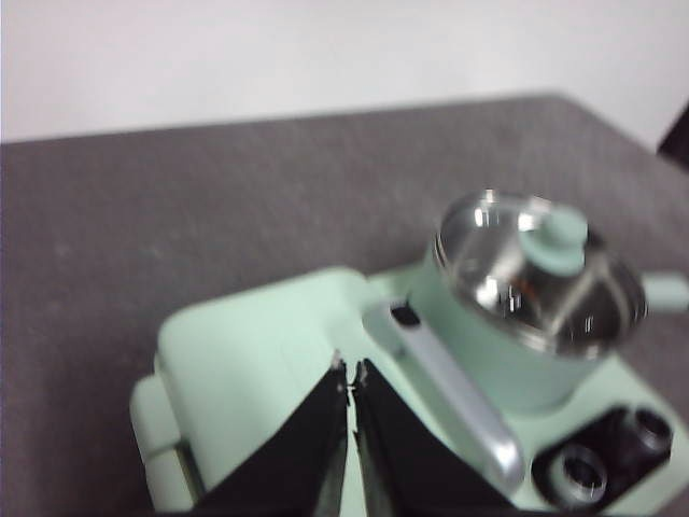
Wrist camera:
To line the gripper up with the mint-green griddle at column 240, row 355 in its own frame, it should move 75 millimetres to the left and 102 millimetres down.
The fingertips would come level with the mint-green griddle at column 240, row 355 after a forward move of 174 millimetres.
